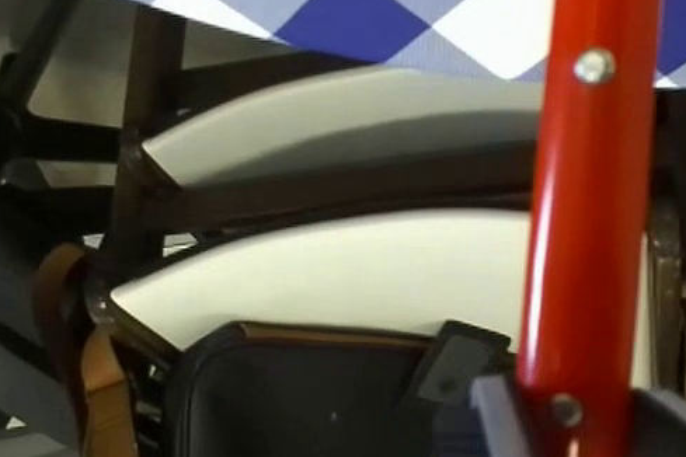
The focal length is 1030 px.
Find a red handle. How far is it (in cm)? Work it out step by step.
Position in the image: (589, 206)
Opposite edges: (533, 197), (646, 207)
Span in the image = sqrt((646 - 533)**2 + (207 - 197)**2) = 113 px
True span ~ 1.7 cm
Distance = focal length * true span / span in the image = 1030 * 1.7 / 113 = 15.5 cm
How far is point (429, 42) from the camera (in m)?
0.393
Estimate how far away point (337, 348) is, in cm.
95.8
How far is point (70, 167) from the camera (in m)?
1.532
